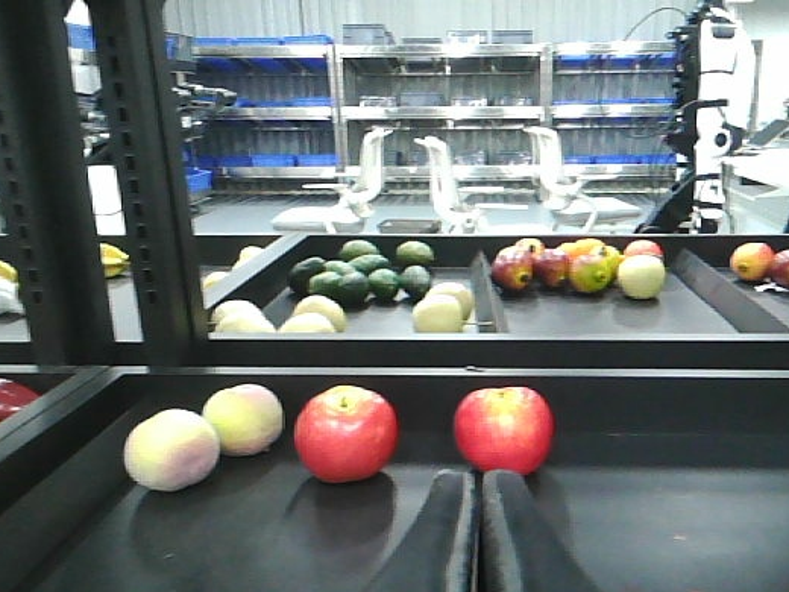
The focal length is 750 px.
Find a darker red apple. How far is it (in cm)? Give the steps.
Pixel: (501, 424)
Opposite edges: (454, 431), (553, 431)
Size in the image = 553 − 454 = 99 px
Actual size ≈ 9.7 cm
Distance = focal length × actual size / size in the image = 750 × 9.7 / 99 = 73.5 cm
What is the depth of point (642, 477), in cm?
75.3
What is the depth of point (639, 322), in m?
1.238
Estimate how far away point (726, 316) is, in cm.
124.8
